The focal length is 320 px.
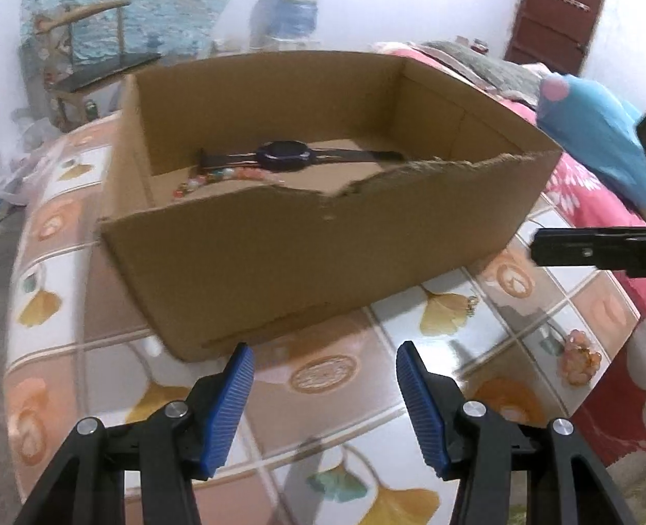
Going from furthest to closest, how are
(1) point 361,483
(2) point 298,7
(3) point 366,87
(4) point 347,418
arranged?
1. (2) point 298,7
2. (3) point 366,87
3. (4) point 347,418
4. (1) point 361,483

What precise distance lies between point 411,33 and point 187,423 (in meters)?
2.486

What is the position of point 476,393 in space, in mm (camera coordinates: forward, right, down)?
(174, 99, 84)

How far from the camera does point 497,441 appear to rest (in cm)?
5.9

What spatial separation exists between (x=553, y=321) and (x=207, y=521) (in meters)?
0.291

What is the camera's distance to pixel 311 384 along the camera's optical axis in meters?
0.172

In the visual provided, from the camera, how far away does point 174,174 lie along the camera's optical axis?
287 mm

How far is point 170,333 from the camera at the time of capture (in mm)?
137

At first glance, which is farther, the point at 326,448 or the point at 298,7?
the point at 298,7

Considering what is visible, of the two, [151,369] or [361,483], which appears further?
[151,369]

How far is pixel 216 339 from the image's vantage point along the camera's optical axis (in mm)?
159

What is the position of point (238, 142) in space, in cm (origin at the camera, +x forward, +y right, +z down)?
(30.5, -8.8, -12.6)

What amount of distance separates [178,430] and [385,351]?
14.7 centimetres

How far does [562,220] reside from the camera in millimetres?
303

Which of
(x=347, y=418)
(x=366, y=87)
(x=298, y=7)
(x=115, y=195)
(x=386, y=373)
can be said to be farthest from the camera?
(x=298, y=7)

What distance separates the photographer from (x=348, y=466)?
0.141 metres

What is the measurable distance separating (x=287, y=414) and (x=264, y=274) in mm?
82

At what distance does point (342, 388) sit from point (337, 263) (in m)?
0.075

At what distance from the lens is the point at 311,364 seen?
0.180 m

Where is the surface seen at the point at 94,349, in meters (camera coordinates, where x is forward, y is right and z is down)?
(0.161, -0.150, 0.056)

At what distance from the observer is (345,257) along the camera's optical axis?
151 mm

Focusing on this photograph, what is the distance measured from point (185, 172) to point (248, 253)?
0.723ft

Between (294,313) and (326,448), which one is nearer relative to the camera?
(326,448)
